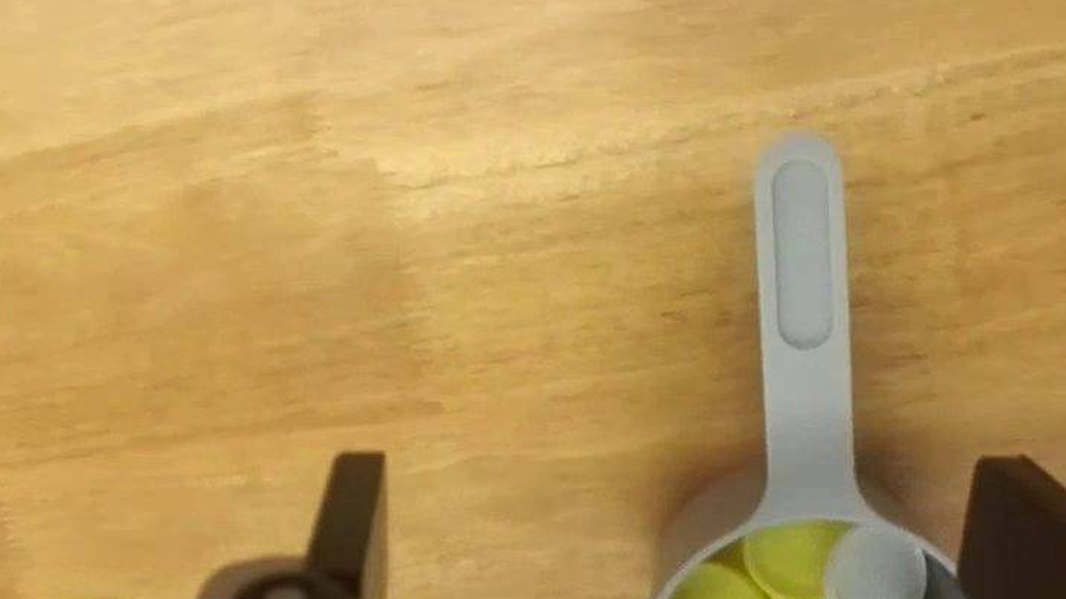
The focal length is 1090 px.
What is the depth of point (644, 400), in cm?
31.1
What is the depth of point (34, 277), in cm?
33.2
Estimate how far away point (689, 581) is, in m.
0.286
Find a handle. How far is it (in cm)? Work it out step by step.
Pixel: (801, 175)
Opposite edges: (796, 135), (812, 488)
Span in pixels = √((812 - 796)² + (488 - 135)²) = 353 px
Real span ≈ 7.9 cm
Distance from the camera = focal length × real span / span in pixels = 1090 × 7.9 / 353 = 24.4 cm
